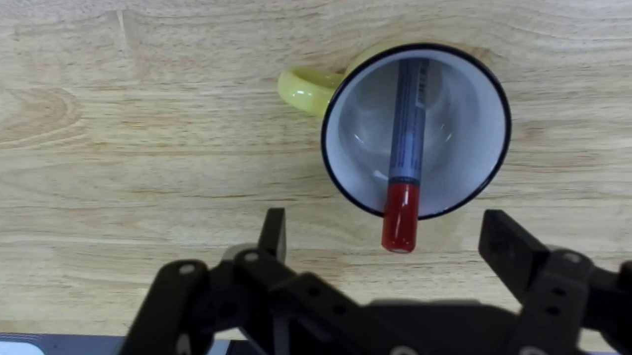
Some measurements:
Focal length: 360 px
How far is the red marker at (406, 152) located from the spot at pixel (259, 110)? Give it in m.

0.126 m

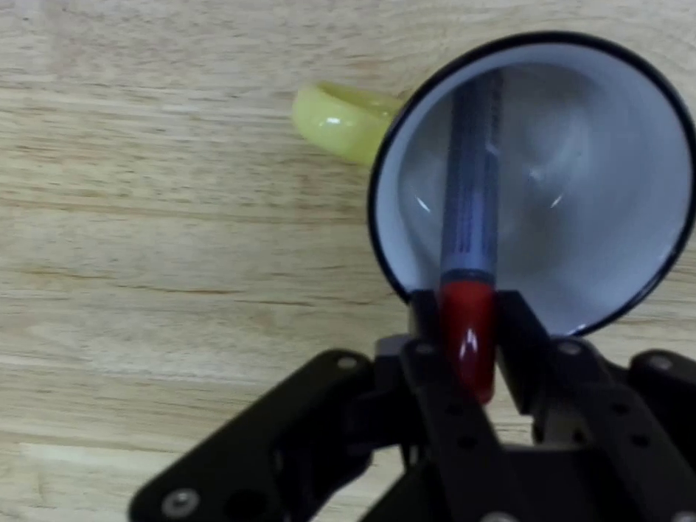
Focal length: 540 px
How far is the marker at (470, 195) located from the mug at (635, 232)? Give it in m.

0.055 m

